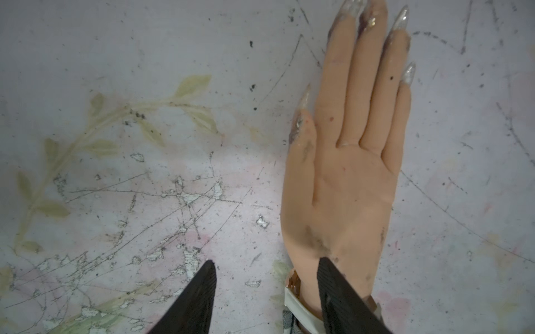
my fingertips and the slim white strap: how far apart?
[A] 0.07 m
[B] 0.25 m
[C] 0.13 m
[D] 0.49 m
[A]
